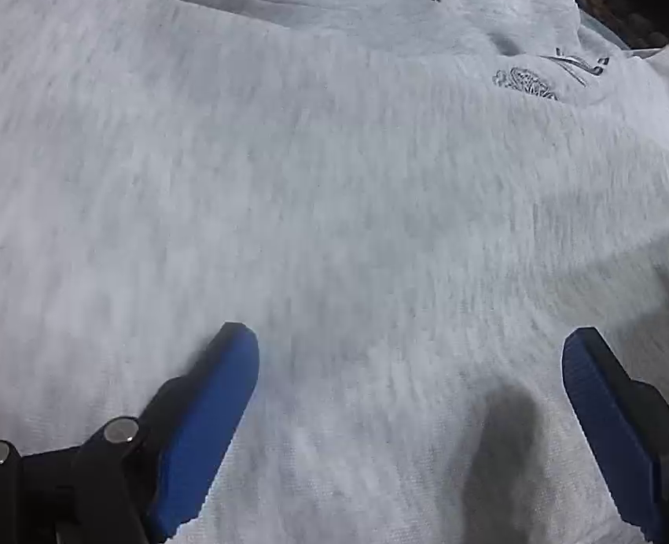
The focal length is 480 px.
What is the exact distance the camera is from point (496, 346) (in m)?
0.13

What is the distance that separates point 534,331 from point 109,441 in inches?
4.62

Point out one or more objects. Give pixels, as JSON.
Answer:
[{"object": "light grey hoodie", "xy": [252, 160]}, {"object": "small dark logo", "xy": [527, 82]}]

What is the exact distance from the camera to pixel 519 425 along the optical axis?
0.386ft

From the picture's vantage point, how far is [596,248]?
15.5 cm

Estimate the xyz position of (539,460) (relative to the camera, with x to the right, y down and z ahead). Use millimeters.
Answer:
(51, 51, 112)

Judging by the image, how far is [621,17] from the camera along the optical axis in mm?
1150

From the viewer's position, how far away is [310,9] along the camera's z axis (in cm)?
20.6

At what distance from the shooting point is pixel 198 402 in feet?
0.28

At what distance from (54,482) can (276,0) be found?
212 mm

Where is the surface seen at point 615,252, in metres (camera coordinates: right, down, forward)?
(0.101, -0.005, 0.155)

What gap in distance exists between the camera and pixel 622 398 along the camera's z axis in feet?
0.26

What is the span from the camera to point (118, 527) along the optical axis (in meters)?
0.06
